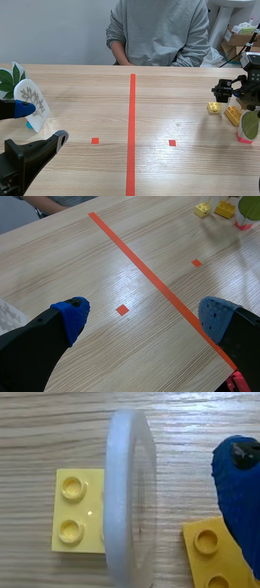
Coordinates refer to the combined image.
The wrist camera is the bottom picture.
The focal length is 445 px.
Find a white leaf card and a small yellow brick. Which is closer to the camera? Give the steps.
White leaf card: pixel (131, 501), depth ≈ 12.0 cm
Small yellow brick: pixel (71, 511), depth ≈ 17.5 cm
Depths: 12.0 < 17.5
Closer to the camera: white leaf card
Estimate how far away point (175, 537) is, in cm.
19.1
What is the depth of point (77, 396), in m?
0.21
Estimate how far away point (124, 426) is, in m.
0.13
